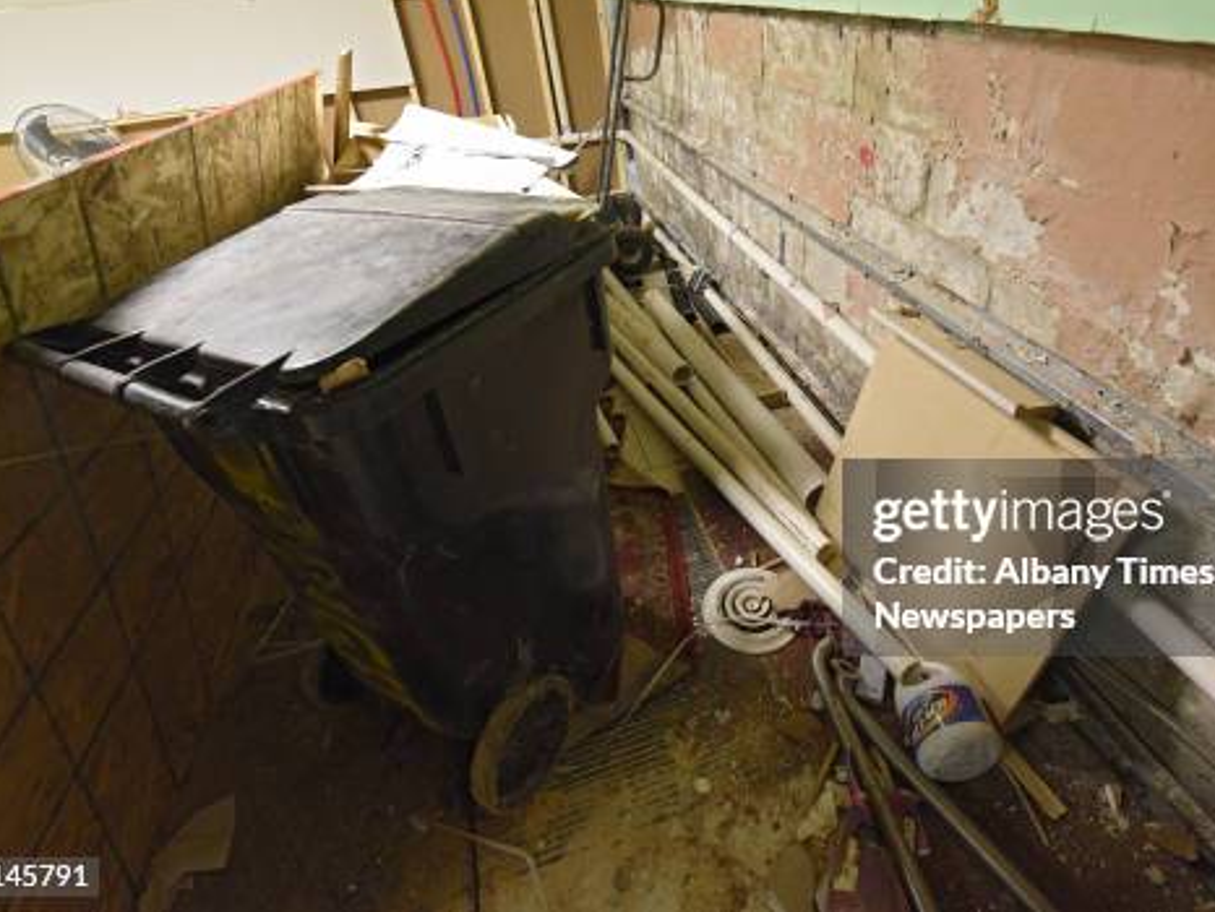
Q1. I want to know how far the black wheeled trash bin is from the camera.
(1) 0.45 metres
(2) 1.11 metres
(3) 0.71 metres
A1. (2)

Q2. Work out how far the trash bin lid is from the camera's viewpoint.
(1) 0.52 metres
(2) 1.13 metres
(3) 5.25 metres
(4) 2.43 metres
A2. (2)

Q3. Depth reading at point (1158, 504)?
(1) 1.31 metres
(2) 2.82 metres
A3. (1)

Q4. From where this photo was taken, how far away is point (1130, 498)?
(1) 1.32 metres
(2) 0.75 metres
A4. (1)

Q5. Does point (1057, 509) sit beyond the 2 metres mark from the camera?
(1) No
(2) Yes
A5. (1)

Q6. Report the depth value at point (874, 720).
(1) 1.59 metres
(2) 1.10 metres
(3) 0.53 metres
(4) 0.77 metres
A6. (1)

Q7. distance from the trash bin lid seen at (350, 277) to the black wheeled trash bin seen at (405, 441)?
(1) 0.12 metres
(2) 0.06 metres
(3) 0.25 metres
A7. (3)

Q8. I'm wondering how far point (1057, 509) is from point (1130, 498).
(1) 0.24 metres
(2) 0.14 metres
A8. (2)

